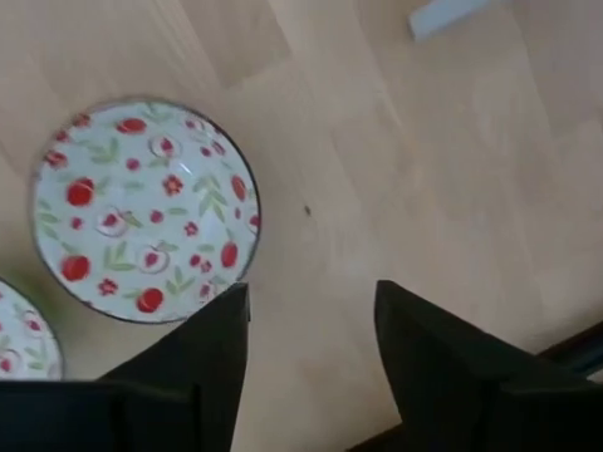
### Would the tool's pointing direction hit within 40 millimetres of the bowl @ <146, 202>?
No

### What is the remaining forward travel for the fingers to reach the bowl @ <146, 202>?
149 millimetres

